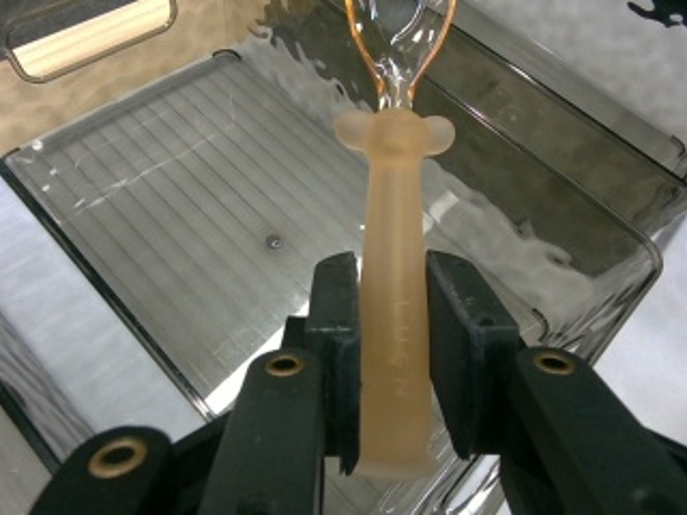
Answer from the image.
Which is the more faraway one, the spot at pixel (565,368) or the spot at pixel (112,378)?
spot at pixel (112,378)

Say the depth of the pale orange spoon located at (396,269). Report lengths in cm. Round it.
8

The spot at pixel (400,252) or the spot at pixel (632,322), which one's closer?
spot at pixel (400,252)

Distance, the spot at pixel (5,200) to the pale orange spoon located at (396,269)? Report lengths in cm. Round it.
23

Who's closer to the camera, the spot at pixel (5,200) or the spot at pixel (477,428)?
spot at pixel (477,428)

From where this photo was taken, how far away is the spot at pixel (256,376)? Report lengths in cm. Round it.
7

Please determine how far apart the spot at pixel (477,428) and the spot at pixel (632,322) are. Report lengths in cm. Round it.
22

